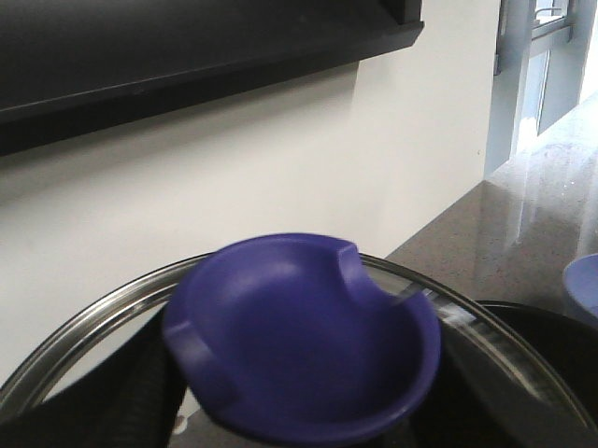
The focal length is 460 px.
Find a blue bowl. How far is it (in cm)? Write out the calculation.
Position in the image: (293, 350)
Opposite edges: (165, 340), (439, 340)
Span in pixels = 439 - 165 = 274 px
Actual span ~ 5.7 cm
Distance from the camera = focal length * actual span / span in pixels = 460 * 5.7 / 274 = 9.6 cm
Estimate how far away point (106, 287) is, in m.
0.344
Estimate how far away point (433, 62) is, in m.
0.623
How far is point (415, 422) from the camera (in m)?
0.111
